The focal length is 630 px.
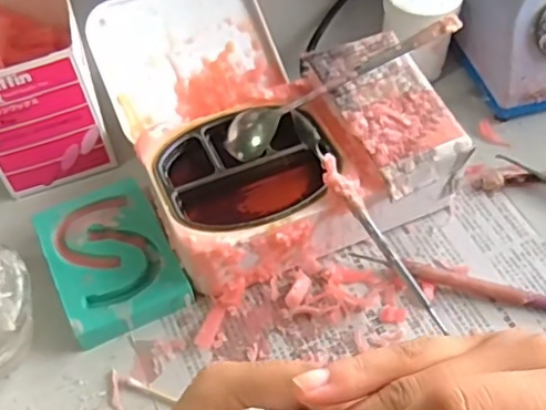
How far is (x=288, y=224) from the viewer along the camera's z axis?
0.372 metres

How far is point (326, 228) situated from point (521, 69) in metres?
0.194

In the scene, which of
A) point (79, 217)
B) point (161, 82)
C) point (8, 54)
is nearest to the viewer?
point (79, 217)

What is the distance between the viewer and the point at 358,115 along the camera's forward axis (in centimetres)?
40.4

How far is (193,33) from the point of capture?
47.8 centimetres

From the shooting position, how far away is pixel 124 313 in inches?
14.78

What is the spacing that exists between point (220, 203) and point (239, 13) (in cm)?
16.4

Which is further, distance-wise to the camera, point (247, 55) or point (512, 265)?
point (247, 55)

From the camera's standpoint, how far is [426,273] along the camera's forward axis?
395mm

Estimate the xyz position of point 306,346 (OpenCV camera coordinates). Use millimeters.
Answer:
(20, 86, 376)

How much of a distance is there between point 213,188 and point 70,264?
0.335ft

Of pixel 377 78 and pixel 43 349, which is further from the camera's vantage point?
pixel 377 78

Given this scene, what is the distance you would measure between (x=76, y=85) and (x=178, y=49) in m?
0.089

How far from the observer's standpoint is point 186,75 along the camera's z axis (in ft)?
1.536

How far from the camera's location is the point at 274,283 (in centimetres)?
40.0

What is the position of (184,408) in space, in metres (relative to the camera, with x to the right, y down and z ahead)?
(-0.032, 0.072, 0.218)

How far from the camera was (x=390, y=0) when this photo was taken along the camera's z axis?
0.481 metres

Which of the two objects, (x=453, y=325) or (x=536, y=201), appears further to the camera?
(x=536, y=201)

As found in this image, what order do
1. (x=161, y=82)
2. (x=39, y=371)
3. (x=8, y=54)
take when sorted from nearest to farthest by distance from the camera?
(x=39, y=371) < (x=161, y=82) < (x=8, y=54)

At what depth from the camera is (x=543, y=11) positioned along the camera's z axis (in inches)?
17.67

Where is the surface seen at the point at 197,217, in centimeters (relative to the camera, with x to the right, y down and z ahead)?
(-4.7, 0.9, 39.5)

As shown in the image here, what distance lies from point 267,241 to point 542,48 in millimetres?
250

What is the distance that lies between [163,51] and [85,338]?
217 millimetres
